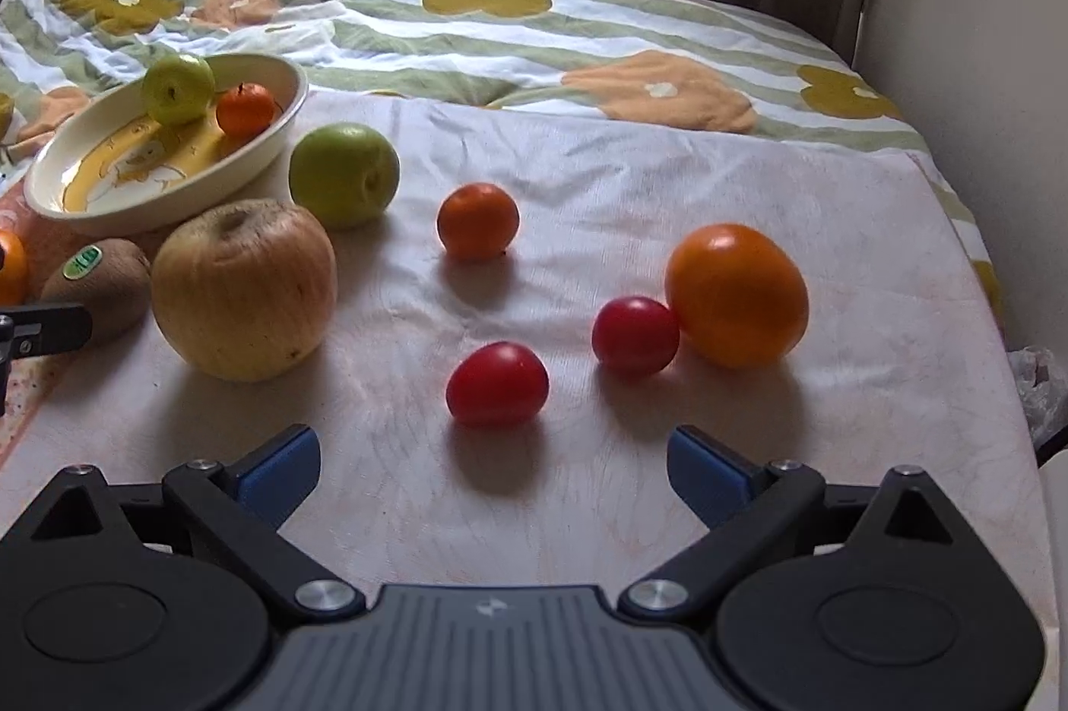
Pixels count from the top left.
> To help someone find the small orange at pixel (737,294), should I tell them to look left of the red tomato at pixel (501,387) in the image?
no
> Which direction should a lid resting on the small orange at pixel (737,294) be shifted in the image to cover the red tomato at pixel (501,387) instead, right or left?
left
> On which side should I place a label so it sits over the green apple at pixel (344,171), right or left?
left
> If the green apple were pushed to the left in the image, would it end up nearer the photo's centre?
no
